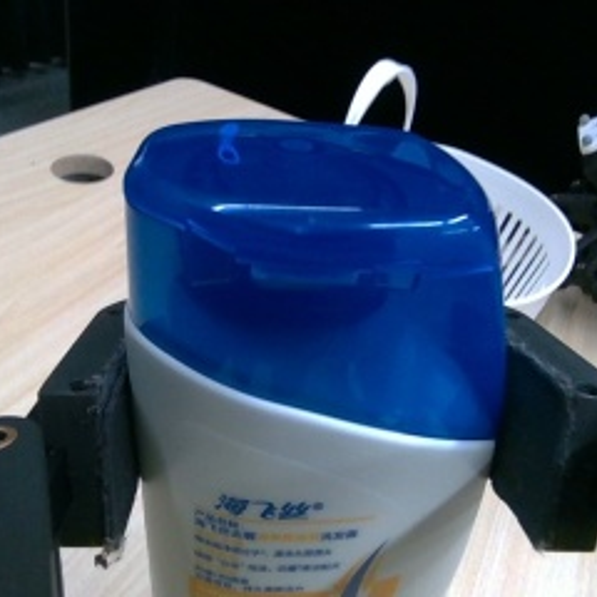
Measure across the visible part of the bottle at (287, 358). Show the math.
Physical size: about 5.2 cm
Edges: (128, 358), (503, 358)
Size in pixels = 503 - 128 = 375 px
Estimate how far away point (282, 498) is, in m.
0.07
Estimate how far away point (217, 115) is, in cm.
55.7
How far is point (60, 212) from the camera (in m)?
0.39
